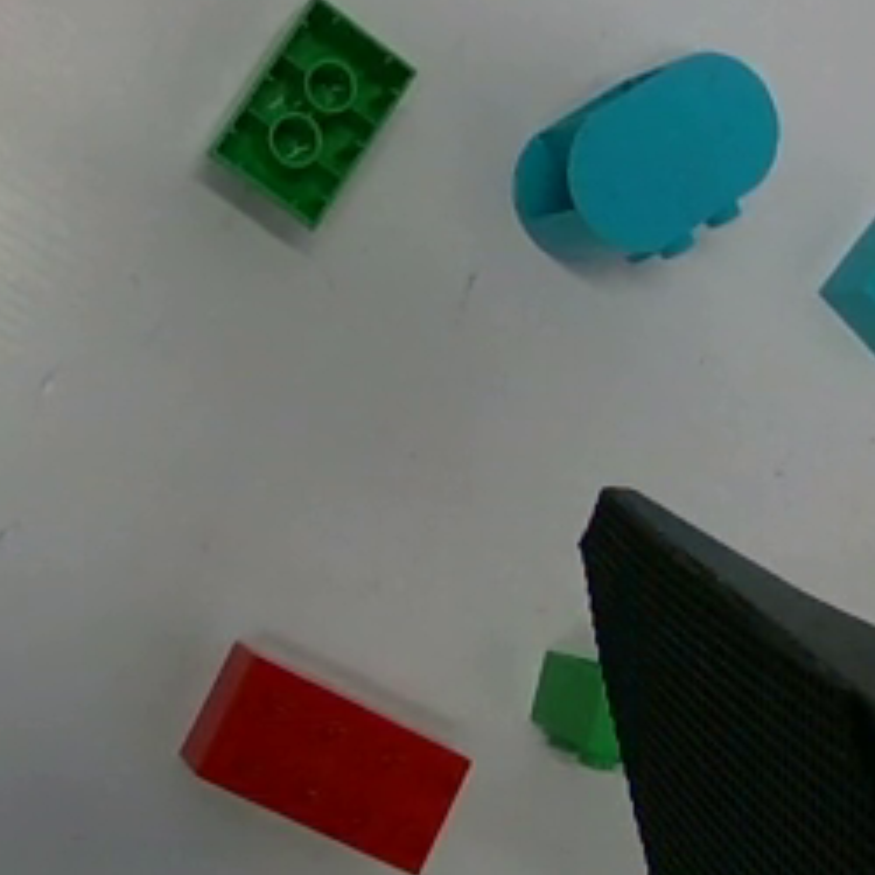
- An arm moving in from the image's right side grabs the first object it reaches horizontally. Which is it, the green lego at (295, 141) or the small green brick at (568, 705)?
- The small green brick
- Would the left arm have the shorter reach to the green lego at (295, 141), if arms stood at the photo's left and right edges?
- Yes
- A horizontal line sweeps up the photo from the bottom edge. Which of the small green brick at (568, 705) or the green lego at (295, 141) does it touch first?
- The small green brick
